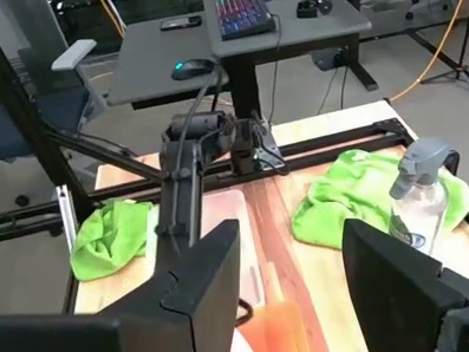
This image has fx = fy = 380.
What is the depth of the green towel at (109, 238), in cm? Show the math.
Actual size: about 15.5 cm
Edge pixels: (104, 275), (116, 200)
Size in pixels = sqrt((116 - 104)^2 + (275 - 200)^2) = 76 px
Distance = focal length * actual size / size in pixels = 380 * 15.5 / 76 = 77.5 cm
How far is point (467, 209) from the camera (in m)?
0.696
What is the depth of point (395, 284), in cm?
7.4
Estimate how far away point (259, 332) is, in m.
0.596
